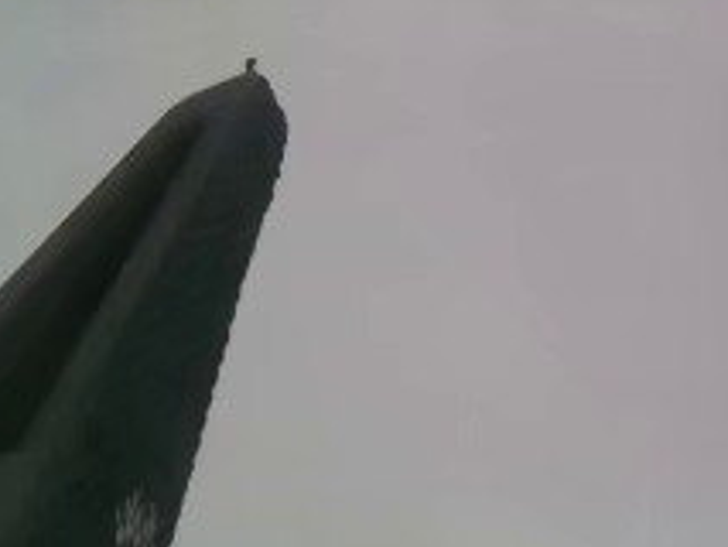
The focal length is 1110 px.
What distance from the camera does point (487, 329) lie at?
32.9 cm

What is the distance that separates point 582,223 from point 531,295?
1.38 inches

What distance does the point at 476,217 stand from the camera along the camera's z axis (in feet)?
1.189

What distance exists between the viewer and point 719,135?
1.232 ft

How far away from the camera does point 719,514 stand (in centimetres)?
27.5

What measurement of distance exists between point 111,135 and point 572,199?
16.8 centimetres

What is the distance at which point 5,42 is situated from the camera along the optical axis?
474mm

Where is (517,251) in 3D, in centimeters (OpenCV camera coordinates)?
(4.9, -0.7, 35.0)

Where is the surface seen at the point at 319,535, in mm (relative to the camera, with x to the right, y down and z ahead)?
(-9, 64, 291)

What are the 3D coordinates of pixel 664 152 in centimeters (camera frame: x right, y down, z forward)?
(10.4, -4.2, 37.4)

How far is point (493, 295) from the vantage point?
338 mm

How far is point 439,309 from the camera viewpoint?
337 mm

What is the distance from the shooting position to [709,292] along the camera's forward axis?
1.070ft

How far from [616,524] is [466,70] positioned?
0.202 meters

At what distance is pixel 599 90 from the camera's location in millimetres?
402
